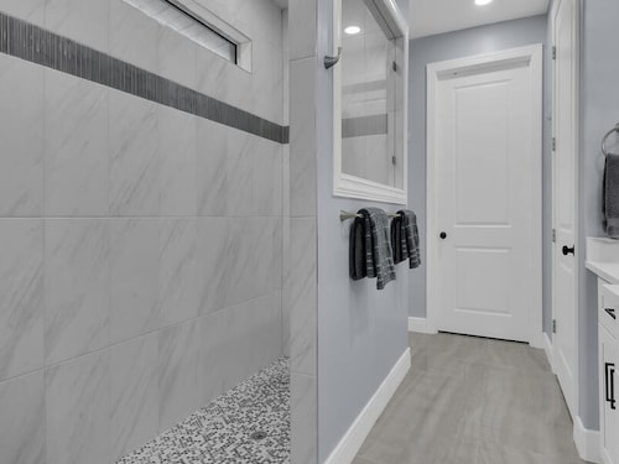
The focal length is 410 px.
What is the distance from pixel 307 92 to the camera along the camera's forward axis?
148 cm

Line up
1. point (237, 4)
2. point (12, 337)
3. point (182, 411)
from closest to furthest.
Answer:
point (12, 337) < point (182, 411) < point (237, 4)

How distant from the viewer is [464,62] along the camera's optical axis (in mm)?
3408

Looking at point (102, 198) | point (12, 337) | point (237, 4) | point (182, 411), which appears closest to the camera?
point (12, 337)

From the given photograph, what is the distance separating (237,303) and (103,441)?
1026 mm

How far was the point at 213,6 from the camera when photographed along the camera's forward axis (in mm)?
2407

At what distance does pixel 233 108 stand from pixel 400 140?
1091 mm

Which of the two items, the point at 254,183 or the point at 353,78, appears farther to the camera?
the point at 254,183

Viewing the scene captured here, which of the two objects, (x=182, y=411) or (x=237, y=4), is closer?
(x=182, y=411)

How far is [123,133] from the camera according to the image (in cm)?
184

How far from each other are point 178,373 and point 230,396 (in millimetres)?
435

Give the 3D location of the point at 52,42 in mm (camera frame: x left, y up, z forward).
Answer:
(952, 706, 1552)

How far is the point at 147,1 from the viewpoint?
2062 mm

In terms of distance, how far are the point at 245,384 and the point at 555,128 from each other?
8.53 ft

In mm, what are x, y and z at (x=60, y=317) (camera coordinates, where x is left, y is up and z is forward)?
(932, -318, 1602)

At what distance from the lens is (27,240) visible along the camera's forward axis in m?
1.50

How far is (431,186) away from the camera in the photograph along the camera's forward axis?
11.7 feet

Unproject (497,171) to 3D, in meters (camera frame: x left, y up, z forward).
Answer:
(-1.57, 0.51, 3.36)

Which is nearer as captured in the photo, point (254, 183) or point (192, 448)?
point (192, 448)

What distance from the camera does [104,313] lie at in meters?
1.78

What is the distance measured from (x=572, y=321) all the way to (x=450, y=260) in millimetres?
1547

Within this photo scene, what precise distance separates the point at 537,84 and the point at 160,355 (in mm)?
3253

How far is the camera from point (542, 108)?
10.3 feet
